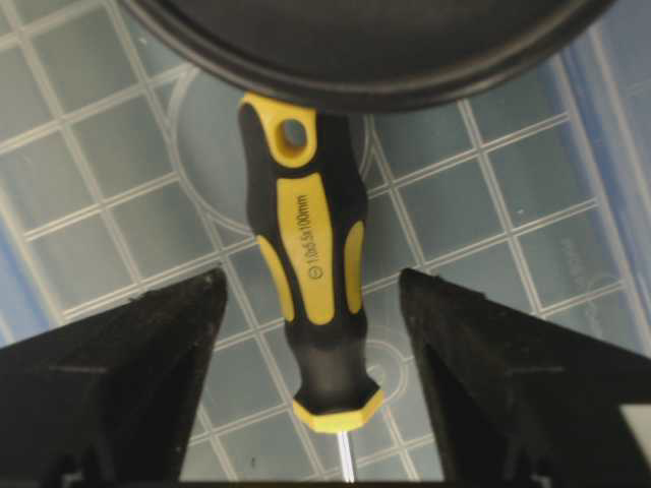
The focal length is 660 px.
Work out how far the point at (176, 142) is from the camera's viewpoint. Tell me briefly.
I'd estimate 18.1 cm.
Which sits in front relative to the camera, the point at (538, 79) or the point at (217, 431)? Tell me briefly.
The point at (538, 79), it seems.
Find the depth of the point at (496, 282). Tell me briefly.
18.5 cm, roughly.
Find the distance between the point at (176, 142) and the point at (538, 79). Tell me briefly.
Around 9.7 cm, point to point.
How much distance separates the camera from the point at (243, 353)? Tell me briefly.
About 19.8 cm.
